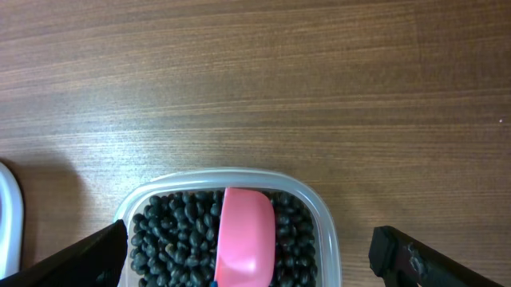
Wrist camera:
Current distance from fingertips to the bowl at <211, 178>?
about 91 mm
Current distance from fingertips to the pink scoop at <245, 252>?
about 65 mm
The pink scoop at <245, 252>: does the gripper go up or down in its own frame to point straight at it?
down
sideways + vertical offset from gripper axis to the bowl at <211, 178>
left 29 mm, down 27 mm
